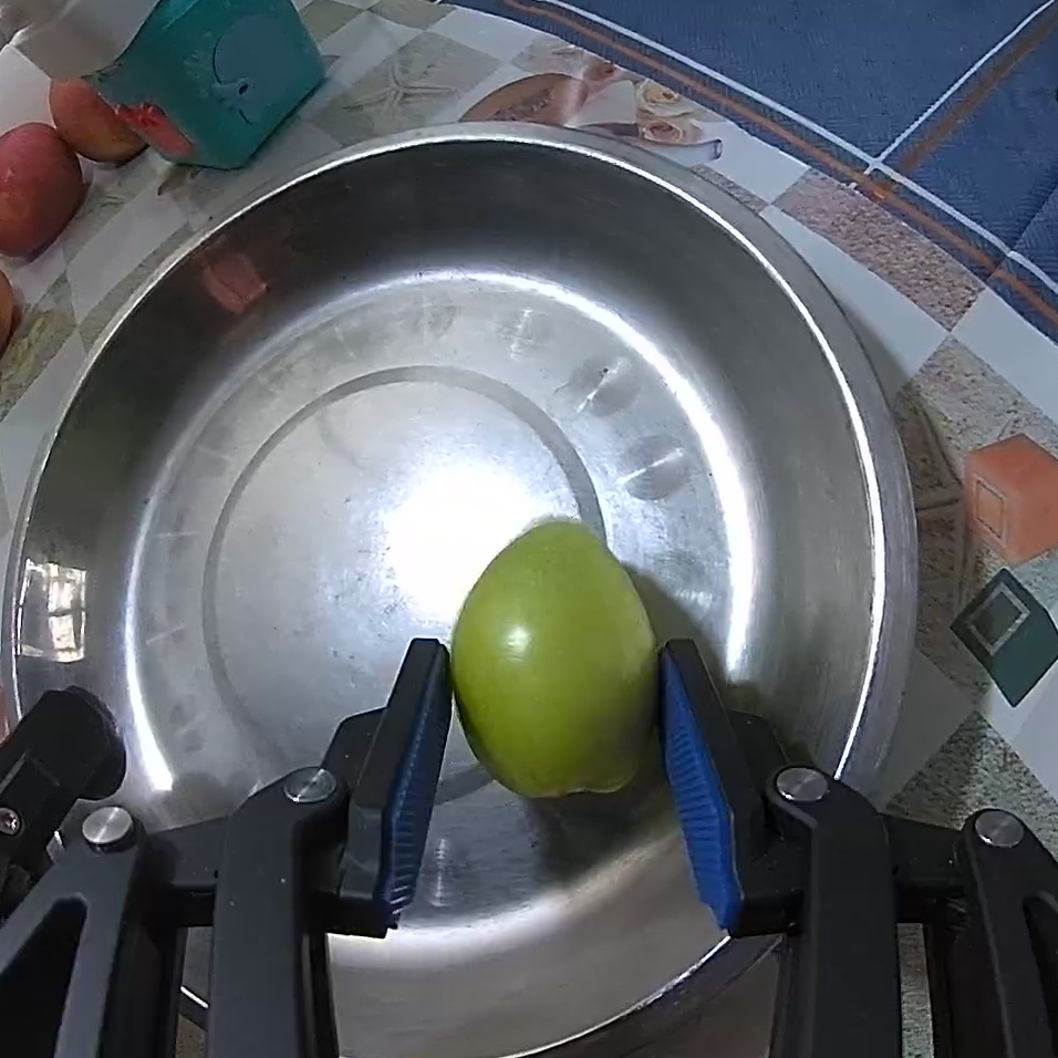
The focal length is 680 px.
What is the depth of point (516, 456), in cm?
16.7
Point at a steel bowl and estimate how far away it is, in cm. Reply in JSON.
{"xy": [447, 340], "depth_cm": 18.3}
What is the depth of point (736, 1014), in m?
0.108
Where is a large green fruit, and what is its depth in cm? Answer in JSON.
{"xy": [551, 640], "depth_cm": 10.7}
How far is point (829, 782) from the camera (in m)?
0.077
